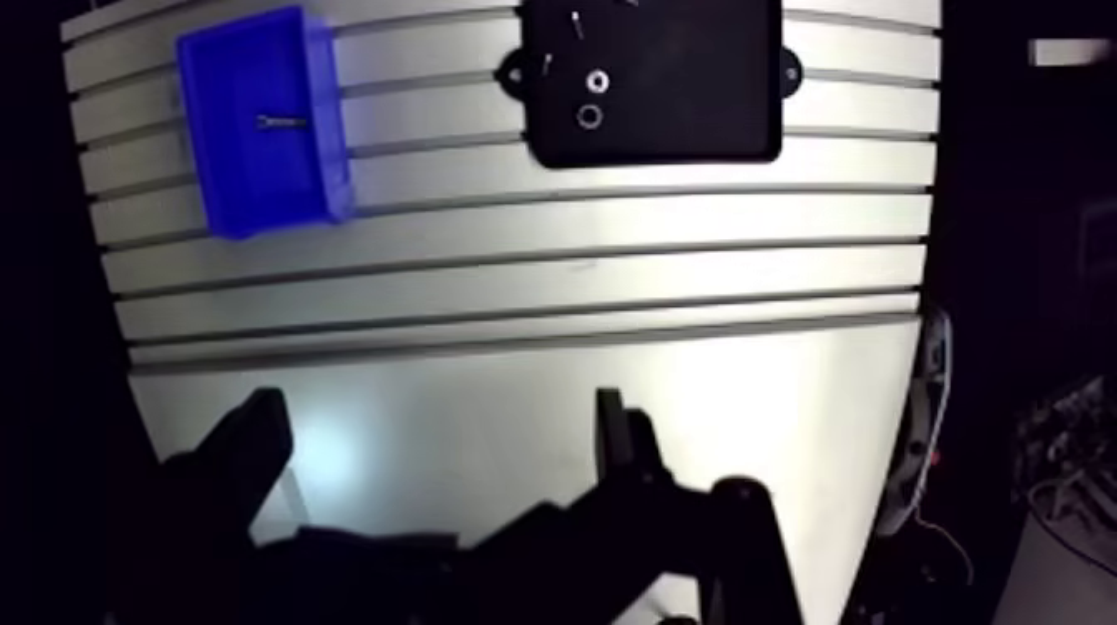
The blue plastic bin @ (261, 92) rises 7.9 cm from the work surface.
